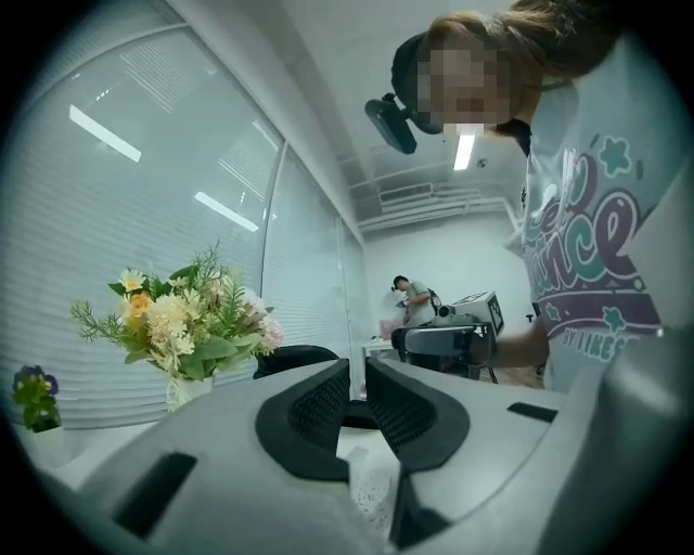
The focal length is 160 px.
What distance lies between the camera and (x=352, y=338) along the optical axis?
5.582 ft

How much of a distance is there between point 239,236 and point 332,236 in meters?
1.145

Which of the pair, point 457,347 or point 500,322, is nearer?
point 457,347

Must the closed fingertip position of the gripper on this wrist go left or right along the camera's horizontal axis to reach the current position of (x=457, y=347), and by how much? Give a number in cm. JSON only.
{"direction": "right", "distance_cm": 10.2}

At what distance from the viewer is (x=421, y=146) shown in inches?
77.45

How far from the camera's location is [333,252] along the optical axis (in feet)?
5.306

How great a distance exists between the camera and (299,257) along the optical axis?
1036 mm

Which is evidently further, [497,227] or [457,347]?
[497,227]

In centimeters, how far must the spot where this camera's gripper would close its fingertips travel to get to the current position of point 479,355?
17.0

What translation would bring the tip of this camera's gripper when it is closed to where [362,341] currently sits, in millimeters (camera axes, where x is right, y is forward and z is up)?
(118, 1885, -739)

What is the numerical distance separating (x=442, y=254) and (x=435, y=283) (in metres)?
0.564

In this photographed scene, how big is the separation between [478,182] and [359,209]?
2.359 metres

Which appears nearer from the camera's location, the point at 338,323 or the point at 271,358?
the point at 271,358

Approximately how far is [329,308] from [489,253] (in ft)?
9.696

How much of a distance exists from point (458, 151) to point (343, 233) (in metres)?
1.778

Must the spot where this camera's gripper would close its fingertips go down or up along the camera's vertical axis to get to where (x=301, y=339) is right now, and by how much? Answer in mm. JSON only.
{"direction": "down", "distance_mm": 297}

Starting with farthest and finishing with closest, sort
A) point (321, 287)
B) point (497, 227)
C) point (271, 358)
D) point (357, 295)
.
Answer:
1. point (497, 227)
2. point (357, 295)
3. point (321, 287)
4. point (271, 358)

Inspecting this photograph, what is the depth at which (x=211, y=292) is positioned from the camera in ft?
0.500

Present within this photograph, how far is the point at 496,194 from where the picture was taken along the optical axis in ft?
7.341

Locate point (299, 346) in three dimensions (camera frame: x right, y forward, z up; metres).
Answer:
(-0.106, 0.307, -0.134)

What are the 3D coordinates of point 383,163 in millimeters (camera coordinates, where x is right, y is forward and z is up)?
(490, 2281, 1879)

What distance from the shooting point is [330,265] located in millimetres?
1495

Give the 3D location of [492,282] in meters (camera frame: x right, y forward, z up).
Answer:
(2.388, 2.291, -0.045)

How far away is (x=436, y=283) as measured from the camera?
2.569 m

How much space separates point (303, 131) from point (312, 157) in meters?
0.288

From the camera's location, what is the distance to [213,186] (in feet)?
1.553

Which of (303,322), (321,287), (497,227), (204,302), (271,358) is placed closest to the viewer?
(204,302)
